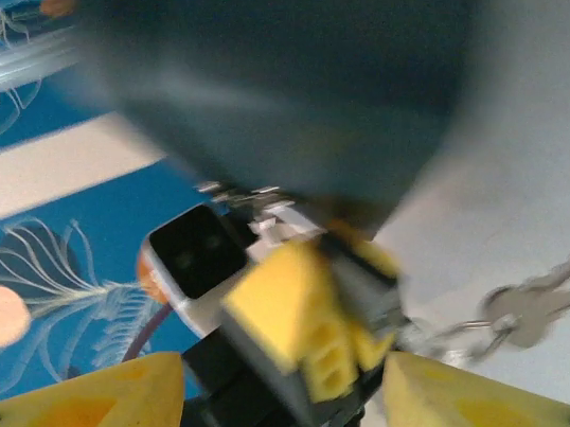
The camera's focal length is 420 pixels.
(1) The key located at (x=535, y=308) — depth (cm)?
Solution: 21.6 centimetres
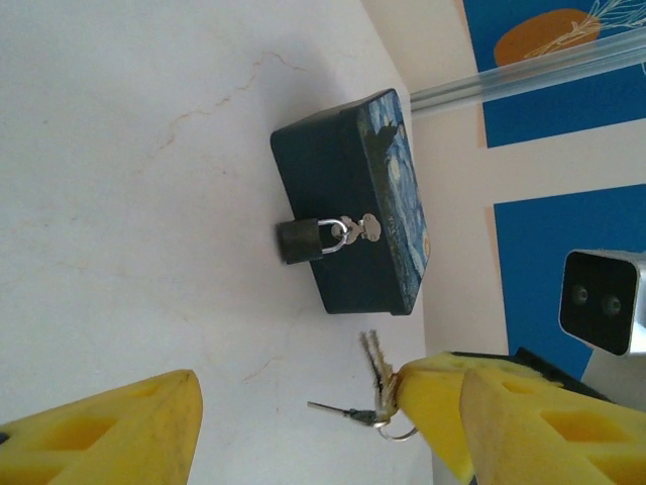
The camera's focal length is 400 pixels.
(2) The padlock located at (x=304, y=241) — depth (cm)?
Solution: 29.5 centimetres
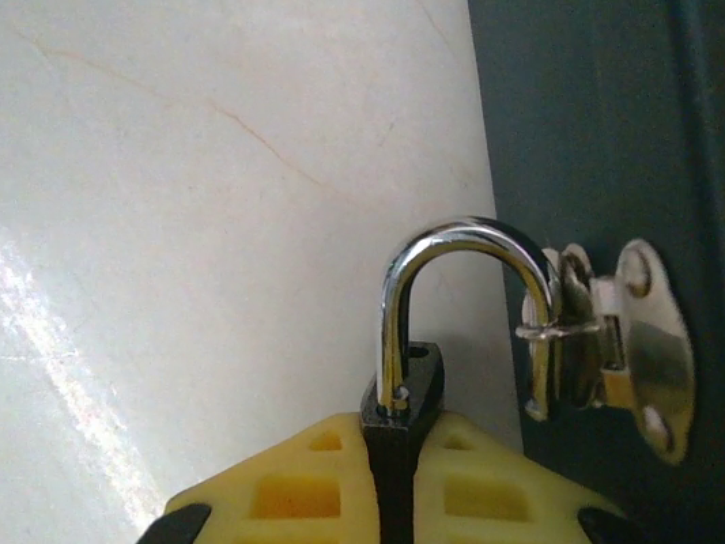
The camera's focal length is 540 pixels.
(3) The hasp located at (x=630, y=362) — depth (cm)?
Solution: 6.1 centimetres
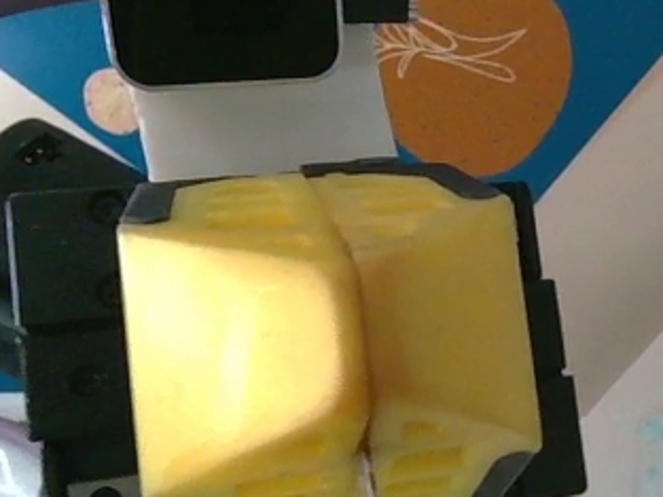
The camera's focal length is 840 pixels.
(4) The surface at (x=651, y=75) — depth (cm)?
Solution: 63.9 centimetres
